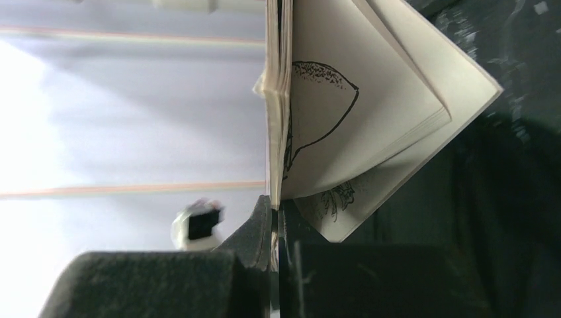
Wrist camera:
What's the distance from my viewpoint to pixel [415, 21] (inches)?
Estimated at 5 inches.
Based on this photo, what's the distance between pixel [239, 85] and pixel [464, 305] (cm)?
87 centimeters
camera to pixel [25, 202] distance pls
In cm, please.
Looks like 77 centimeters.
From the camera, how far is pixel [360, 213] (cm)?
14 centimeters from the camera.
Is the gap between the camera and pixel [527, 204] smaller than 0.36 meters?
Yep
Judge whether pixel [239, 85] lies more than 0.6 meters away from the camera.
Yep
